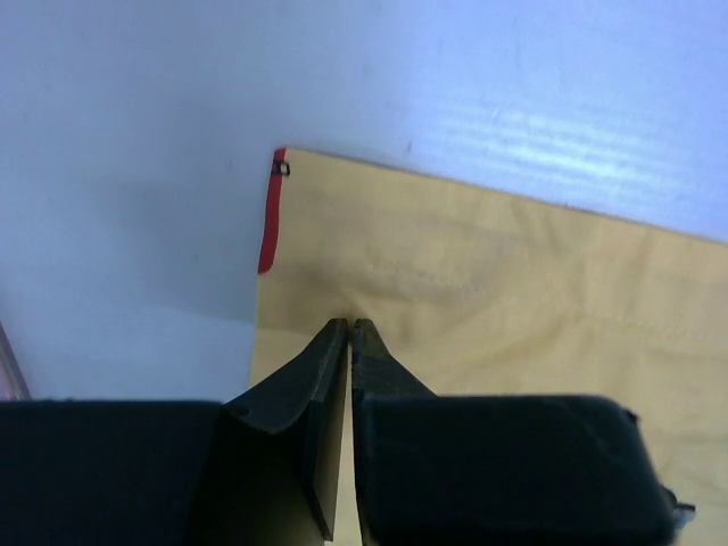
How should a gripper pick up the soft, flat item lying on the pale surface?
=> Pinch it gently by an edge or corner and lift slowly so it doesn't bunch up or slip.
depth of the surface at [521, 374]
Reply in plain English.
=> Approximately 15.2 centimetres.
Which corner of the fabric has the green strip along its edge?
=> The strip is red, at the upper-left corner
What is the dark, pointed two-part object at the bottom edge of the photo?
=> A gripper's jaws
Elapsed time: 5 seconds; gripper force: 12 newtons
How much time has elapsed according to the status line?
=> 5 seconds
